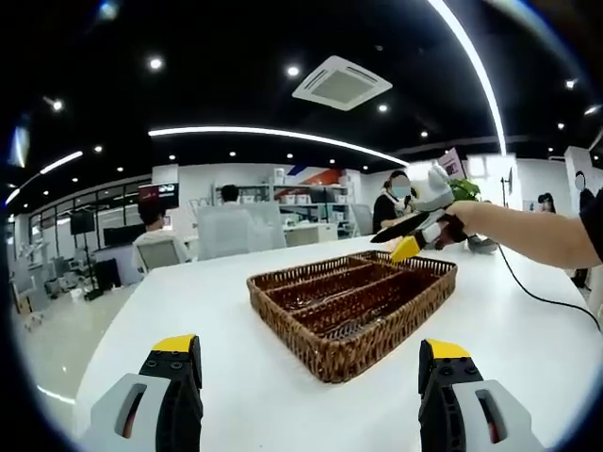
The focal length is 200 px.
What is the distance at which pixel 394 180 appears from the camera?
158.9 cm

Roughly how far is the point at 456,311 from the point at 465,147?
5478 mm

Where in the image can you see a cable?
[523, 287]

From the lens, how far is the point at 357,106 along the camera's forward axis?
275.9 centimetres

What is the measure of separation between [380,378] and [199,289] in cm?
43.7

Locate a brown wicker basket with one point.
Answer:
(332,341)

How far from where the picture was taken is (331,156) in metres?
5.582

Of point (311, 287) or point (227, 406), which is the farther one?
point (311, 287)

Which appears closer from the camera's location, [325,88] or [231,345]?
[231,345]

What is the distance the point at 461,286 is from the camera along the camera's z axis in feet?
1.091

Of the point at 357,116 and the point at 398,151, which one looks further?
the point at 398,151

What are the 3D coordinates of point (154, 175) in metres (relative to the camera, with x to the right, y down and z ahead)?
(-4.062, -1.773, 3.672)

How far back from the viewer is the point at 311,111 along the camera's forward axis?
9.648 feet

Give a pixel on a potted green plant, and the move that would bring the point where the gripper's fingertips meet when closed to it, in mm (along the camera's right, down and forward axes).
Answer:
(462, 188), offset (549, -256, 435)

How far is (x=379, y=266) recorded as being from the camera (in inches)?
15.88

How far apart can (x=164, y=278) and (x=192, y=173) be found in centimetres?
501.9

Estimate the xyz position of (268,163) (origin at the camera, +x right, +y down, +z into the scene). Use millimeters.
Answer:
(-1299, -2366, 5359)

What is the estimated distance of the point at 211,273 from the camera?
565 mm

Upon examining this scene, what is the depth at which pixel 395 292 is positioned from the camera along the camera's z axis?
32.7 centimetres

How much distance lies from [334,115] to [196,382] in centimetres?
391.5

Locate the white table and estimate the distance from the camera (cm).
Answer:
[207, 311], 31.4 cm
